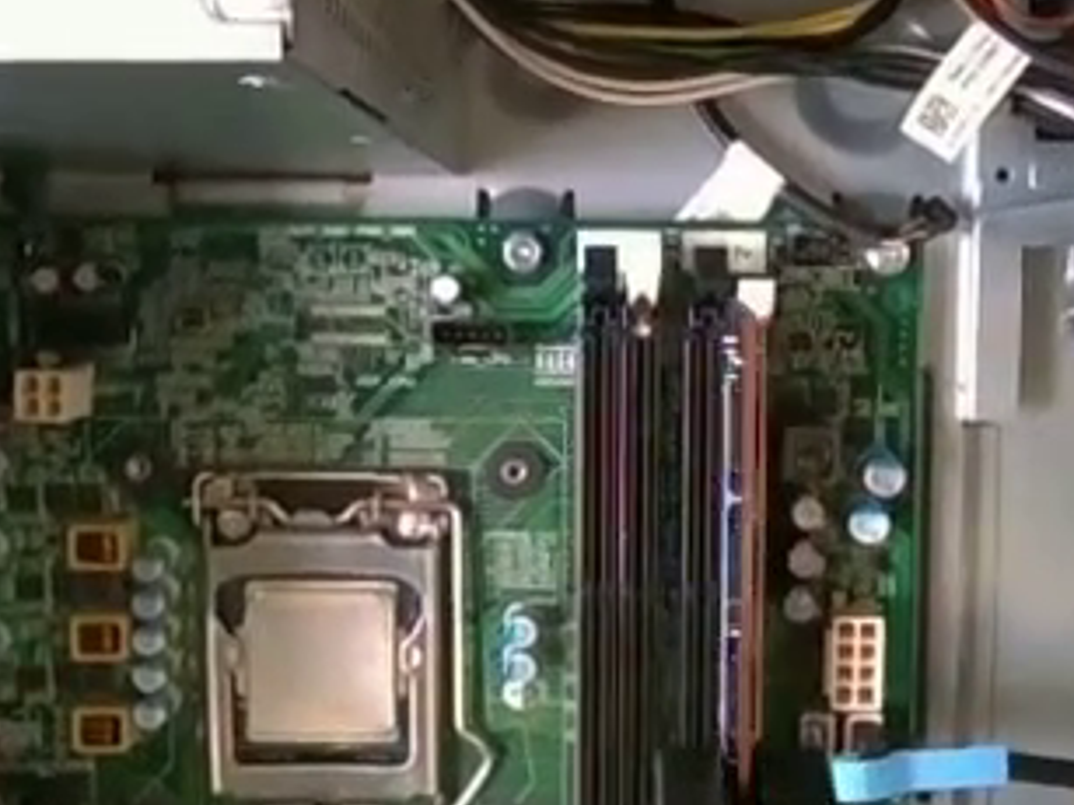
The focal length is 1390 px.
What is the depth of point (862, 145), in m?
0.28
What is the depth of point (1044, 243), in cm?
27.9
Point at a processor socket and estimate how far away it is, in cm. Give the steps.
Location: (330, 568)
Opposite edges: (328, 474), (328, 803)
Apparent span = 803 - 474 = 329 px
True span ~ 6.6 cm
Depth = focal length * true span / apparent span = 1390 * 6.6 / 329 = 27.9 cm
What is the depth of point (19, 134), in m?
0.20
